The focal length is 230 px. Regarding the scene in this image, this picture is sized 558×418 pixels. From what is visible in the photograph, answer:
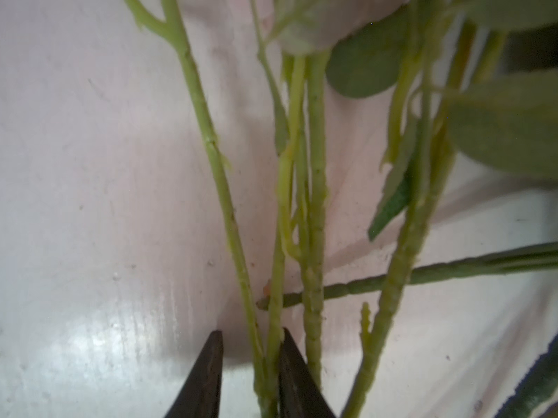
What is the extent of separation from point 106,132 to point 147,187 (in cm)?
2.2

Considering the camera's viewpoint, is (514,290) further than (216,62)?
Yes

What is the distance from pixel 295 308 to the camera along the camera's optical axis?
10.1 cm

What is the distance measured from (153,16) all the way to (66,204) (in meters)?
0.07

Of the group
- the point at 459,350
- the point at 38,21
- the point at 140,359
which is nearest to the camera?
the point at 38,21

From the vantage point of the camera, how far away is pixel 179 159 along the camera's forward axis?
8.1 cm

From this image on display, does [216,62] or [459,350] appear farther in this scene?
[459,350]

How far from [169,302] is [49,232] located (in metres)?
0.05

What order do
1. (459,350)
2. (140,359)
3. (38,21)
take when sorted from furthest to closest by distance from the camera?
(459,350) → (140,359) → (38,21)

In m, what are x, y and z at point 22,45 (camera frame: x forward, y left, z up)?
(0.064, 0.081, 0.049)

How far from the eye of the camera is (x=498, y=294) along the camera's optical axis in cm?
12.4

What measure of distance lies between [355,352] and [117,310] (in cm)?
10.3

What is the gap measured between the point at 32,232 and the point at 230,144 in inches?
2.98

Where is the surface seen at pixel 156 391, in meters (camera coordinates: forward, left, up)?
(0.091, 0.051, -0.071)

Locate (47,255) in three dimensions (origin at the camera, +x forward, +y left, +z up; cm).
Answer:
(7.4, 8.3, -1.6)

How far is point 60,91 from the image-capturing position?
0.07 meters

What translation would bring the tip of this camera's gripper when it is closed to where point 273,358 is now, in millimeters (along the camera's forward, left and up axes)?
(1, -11, -6)

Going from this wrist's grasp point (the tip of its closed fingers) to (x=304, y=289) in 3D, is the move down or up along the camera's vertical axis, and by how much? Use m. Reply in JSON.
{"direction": "up", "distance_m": 0.020}

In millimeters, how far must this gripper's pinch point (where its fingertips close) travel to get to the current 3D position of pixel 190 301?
27

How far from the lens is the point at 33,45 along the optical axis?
0.213ft

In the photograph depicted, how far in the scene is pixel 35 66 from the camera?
6.6cm

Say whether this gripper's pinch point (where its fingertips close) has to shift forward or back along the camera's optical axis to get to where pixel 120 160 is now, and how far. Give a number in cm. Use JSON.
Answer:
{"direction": "back", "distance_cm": 1.7}

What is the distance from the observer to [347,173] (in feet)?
0.32

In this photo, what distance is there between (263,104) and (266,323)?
0.270 ft

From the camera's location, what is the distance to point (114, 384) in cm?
8.7

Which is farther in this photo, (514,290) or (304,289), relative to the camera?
(514,290)

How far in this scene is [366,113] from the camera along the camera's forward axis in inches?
3.82
